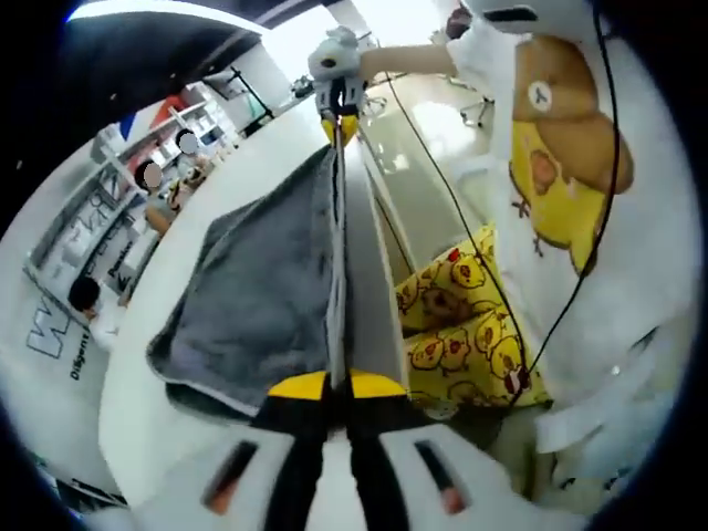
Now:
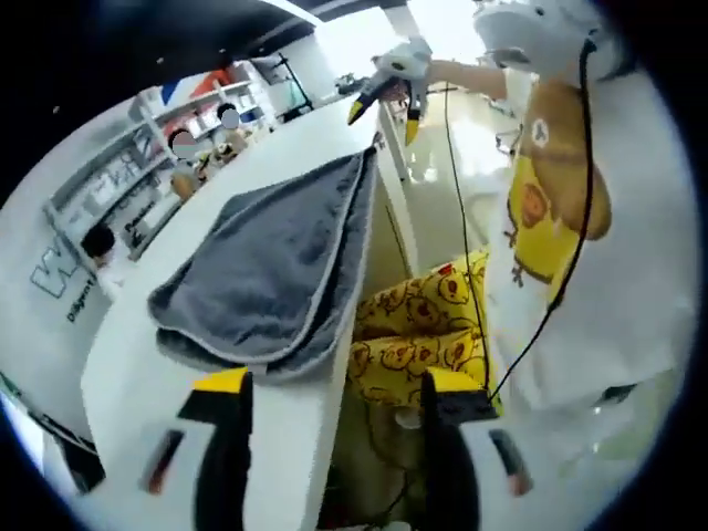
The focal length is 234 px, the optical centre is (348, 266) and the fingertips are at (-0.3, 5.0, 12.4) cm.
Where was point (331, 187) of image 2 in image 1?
[314, 189]
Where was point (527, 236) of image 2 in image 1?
[541, 204]
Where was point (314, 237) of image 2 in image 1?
[312, 247]
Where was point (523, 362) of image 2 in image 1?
[559, 331]
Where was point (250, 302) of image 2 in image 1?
[261, 337]
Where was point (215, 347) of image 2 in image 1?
[235, 399]
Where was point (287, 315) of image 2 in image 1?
[310, 347]
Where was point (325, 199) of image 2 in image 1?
[311, 204]
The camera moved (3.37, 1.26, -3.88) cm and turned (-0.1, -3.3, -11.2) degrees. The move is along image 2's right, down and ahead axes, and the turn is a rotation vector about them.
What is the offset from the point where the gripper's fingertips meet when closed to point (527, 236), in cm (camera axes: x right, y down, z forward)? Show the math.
Match in image 1: (541, 204)
Lens distortion: too large to triangulate
Estimated depth: about 22.9 cm
Right of the camera: about 22.7 cm
Down from the camera: about -3.9 cm
From the fingertips = (right, down, depth) - fingertips = (22.7, -3.9, 22.9) - (-0.3, 5.0, 12.4) = (23.0, -8.9, 10.5) cm
Between the fingers? no
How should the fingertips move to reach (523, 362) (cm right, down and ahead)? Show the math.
Match in image 1: (559, 331)
Lens distortion: too large to triangulate
Estimated depth: about 22.5 cm
Right of the camera: about 23.4 cm
Down from the camera: about 12.7 cm
From the fingertips = (right, down, depth) - fingertips = (23.4, 12.7, 22.5) - (-0.3, 5.0, 12.4) = (23.7, 7.7, 10.1) cm
Between the fingers? no
